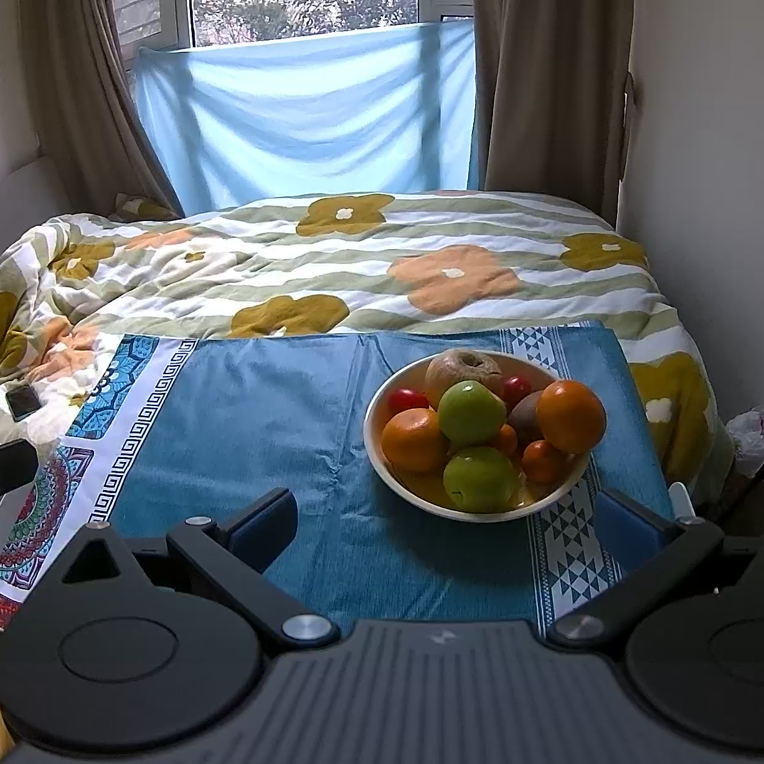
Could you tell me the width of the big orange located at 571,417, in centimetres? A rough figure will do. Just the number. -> 6
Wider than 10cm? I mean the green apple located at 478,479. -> no
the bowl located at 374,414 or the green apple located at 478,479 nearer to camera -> green apple
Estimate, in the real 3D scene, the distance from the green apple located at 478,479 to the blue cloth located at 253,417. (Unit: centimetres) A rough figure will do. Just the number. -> 25
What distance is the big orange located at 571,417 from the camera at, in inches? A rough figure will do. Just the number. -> 14
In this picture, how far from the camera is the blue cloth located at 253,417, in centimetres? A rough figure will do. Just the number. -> 45
